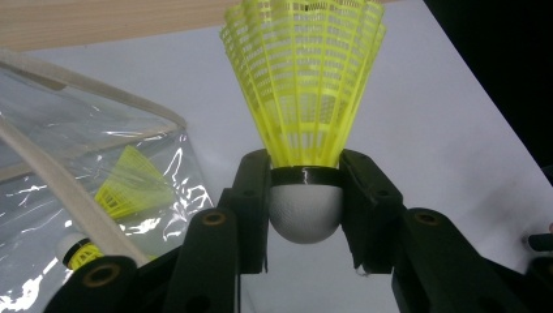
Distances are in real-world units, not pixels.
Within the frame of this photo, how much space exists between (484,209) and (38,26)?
64.4cm

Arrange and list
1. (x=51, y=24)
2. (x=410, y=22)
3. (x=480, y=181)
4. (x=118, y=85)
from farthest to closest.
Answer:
(x=410, y=22), (x=480, y=181), (x=51, y=24), (x=118, y=85)

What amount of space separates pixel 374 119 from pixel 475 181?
19.1cm

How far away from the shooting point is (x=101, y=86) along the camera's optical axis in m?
0.198

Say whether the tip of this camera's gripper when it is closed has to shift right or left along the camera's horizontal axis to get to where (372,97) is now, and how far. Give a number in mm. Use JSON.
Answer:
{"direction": "right", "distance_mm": 137}

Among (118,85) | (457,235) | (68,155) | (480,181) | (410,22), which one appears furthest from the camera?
(410,22)

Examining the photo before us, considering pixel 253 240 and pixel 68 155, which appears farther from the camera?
pixel 68 155

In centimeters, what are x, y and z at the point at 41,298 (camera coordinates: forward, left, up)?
(23.3, 19.5, -11.8)

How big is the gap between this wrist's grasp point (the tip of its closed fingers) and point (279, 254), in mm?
218

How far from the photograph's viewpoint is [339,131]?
0.316ft

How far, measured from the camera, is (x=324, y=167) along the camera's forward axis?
9.4 centimetres

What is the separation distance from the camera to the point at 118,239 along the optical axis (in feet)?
0.338

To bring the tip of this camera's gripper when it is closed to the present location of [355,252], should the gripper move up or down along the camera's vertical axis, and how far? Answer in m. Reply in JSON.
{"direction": "down", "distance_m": 0.022}

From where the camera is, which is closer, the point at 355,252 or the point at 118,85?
the point at 355,252

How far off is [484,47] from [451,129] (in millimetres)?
281

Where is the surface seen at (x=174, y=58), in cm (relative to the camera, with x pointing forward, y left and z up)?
(34.7, 12.6, 12.1)

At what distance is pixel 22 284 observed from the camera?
0.232 metres

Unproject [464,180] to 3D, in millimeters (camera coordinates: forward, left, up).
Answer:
(431, -291, -38)

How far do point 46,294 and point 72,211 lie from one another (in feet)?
0.667

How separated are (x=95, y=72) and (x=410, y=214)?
0.351m

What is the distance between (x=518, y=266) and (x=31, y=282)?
58.4cm

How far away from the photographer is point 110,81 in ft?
1.026

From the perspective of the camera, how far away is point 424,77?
48.5cm

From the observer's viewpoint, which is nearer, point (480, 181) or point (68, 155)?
point (68, 155)

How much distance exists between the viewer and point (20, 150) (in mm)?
106

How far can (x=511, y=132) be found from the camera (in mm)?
506

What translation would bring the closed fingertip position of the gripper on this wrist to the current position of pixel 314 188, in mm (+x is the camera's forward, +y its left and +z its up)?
(-21, -2, -4)
